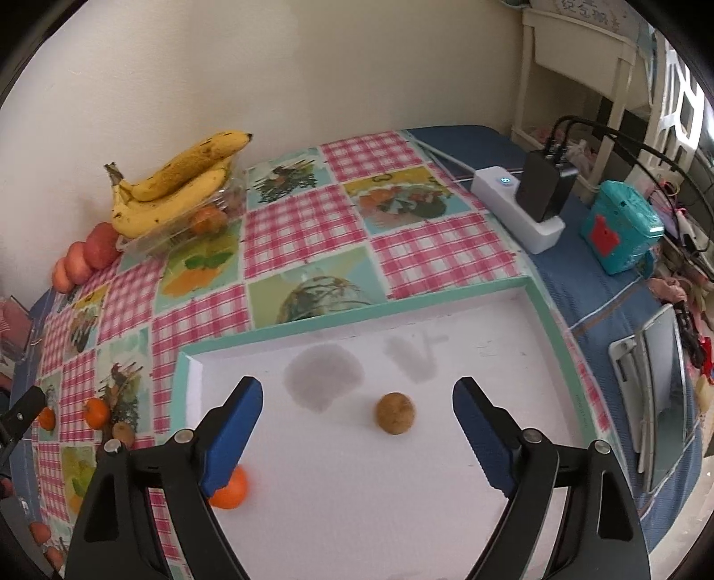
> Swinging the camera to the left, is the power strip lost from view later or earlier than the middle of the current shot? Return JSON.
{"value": "earlier"}
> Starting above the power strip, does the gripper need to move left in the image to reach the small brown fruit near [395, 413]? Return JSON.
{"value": "yes"}
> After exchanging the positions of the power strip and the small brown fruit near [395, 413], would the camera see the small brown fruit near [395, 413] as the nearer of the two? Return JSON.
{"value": "no"}
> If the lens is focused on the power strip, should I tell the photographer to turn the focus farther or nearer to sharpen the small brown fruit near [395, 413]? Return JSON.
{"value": "nearer"}
